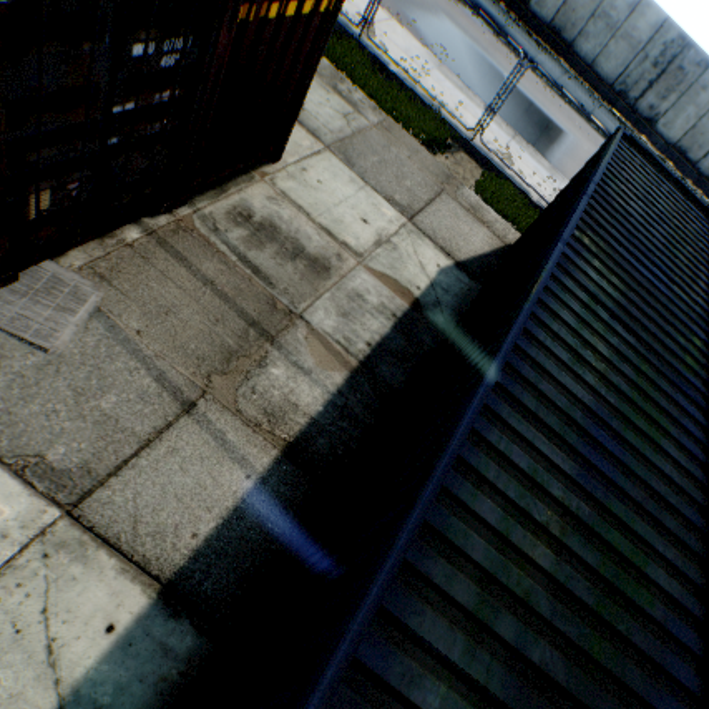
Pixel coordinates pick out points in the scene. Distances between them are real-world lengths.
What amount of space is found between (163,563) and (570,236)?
5.72 meters

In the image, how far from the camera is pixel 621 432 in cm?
447

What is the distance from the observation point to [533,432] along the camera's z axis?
3.90 metres

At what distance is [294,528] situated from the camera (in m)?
5.71

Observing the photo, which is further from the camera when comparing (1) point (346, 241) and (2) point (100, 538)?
(1) point (346, 241)

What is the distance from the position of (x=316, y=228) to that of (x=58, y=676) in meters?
7.02

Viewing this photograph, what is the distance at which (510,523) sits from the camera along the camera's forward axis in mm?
3254

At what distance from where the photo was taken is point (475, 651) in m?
2.60

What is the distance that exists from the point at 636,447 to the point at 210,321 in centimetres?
510

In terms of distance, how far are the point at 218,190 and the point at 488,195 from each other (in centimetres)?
696

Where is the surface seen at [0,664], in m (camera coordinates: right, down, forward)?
(-2.71, 2.39, 3.98)

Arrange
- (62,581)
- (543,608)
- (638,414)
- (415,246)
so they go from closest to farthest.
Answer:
(543,608), (62,581), (638,414), (415,246)

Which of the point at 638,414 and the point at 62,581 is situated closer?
the point at 62,581

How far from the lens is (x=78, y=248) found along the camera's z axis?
672 cm

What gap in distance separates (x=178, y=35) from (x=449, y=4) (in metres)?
18.9

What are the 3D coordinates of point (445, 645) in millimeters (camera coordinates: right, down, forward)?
(473, 1505, 2555)

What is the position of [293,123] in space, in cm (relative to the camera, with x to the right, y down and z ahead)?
(-95, -363, 917)

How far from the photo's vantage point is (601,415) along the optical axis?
447 centimetres

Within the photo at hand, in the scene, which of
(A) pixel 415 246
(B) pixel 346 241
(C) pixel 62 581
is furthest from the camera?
(A) pixel 415 246

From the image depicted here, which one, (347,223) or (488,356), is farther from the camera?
(347,223)

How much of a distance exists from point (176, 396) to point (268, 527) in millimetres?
1799

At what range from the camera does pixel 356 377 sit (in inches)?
295

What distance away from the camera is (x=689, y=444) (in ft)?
16.1
